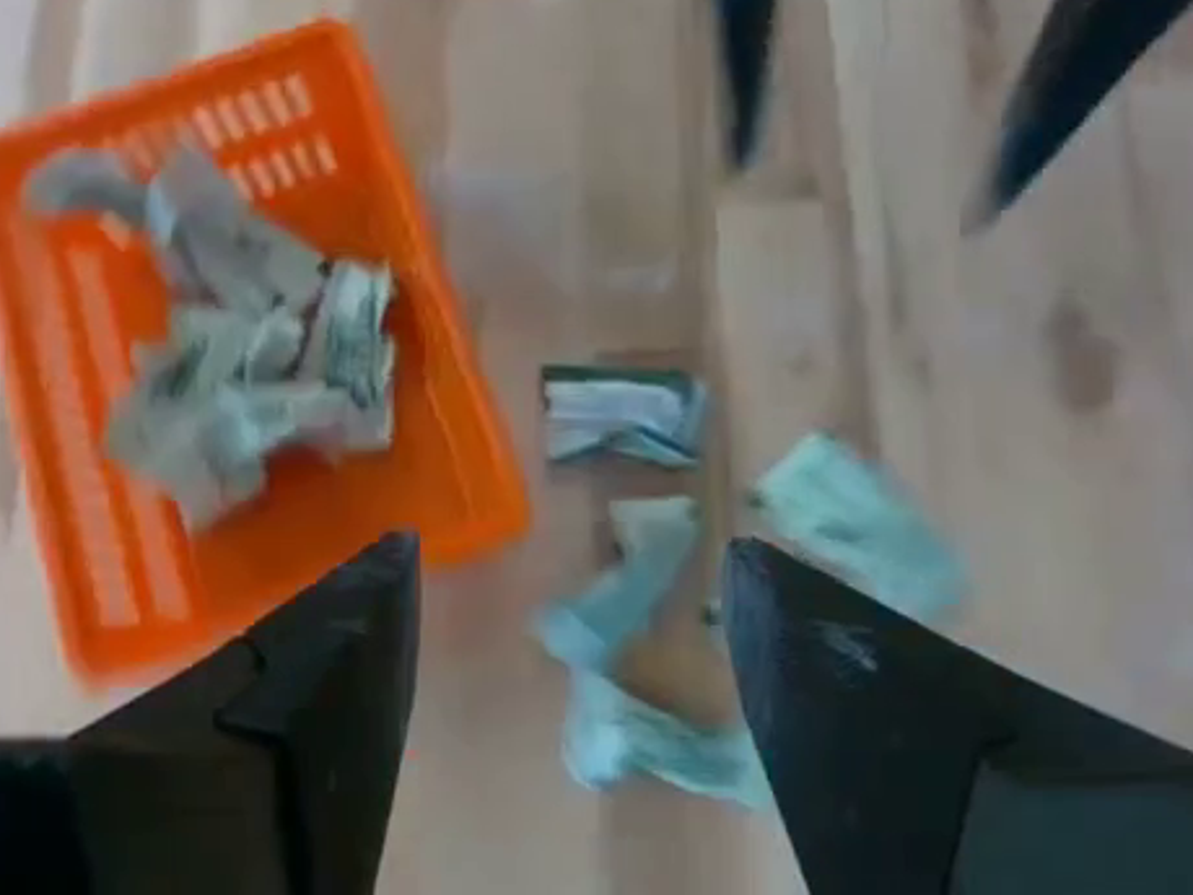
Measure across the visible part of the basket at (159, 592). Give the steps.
True span ≈ 11.2 cm
Edge pixels: (12, 422), (444, 274)
Apparent span = √((444 - 12)² + (422 - 274)²) = 457 px
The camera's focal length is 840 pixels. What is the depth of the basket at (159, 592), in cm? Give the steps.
Distance from the camera = focal length · true span / apparent span = 840 · 11.2 / 457 = 20.6 cm
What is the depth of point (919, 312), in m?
0.26
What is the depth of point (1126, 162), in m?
0.28
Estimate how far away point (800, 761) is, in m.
0.09
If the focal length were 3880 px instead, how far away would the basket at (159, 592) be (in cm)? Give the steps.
Distance from the camera = focal length · true span / apparent span = 3880 · 11.2 / 457 = 95.1 cm
